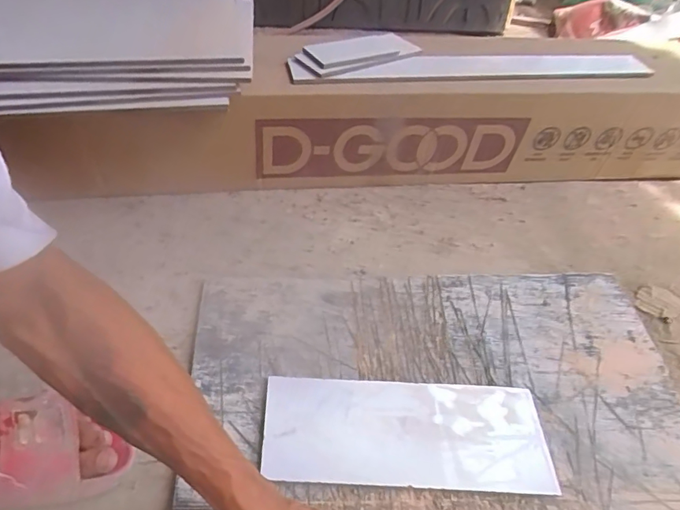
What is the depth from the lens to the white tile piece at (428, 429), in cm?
49.1
